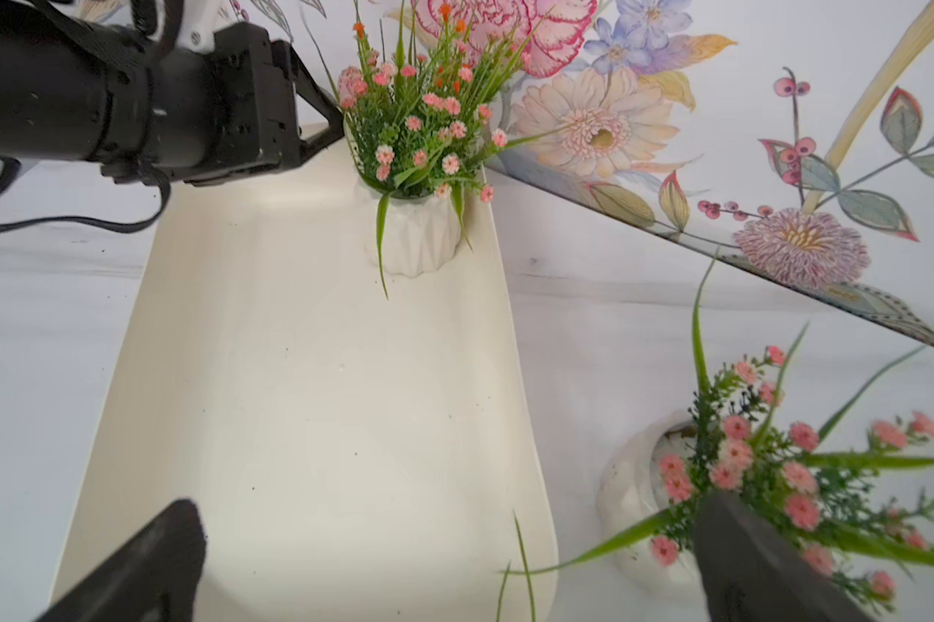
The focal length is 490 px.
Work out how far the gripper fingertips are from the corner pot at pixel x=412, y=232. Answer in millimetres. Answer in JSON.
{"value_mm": 290}
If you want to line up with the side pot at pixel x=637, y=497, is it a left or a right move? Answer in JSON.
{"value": "right"}
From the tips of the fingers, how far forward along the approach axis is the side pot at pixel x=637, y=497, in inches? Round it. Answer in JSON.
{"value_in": 5}
